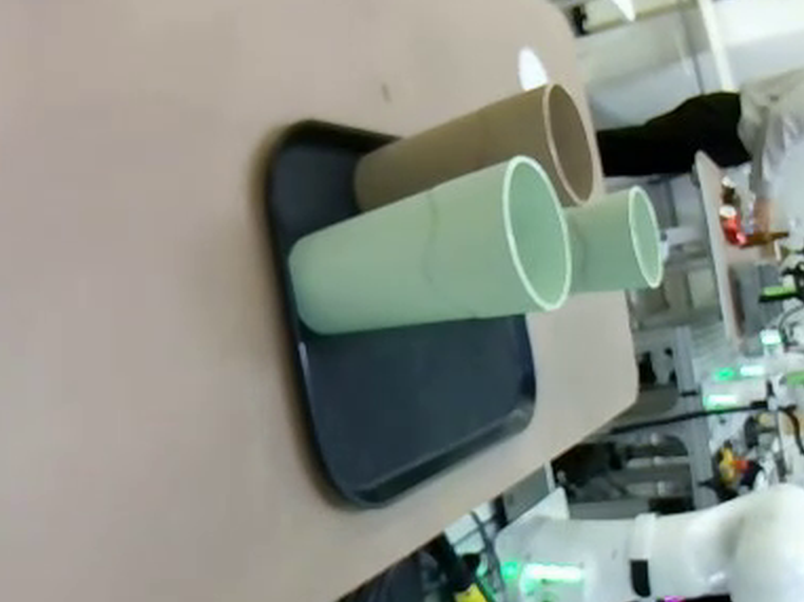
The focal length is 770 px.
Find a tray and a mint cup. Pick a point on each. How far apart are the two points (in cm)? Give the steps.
Tray: pixel (406, 402), depth: about 56.8 cm
Mint cup: pixel (617, 237), depth: about 60.2 cm
Offset across the image: about 21.0 cm
Depth offset = 60.2 - 56.8 = 3.4 cm
Distance = sqrt(offset across the image^2 + depth offset^2) = sqrt(21.0^2 + 3.4^2) = 21.3 cm
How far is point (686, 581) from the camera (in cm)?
91.3
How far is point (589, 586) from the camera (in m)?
0.951
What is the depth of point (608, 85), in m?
4.047
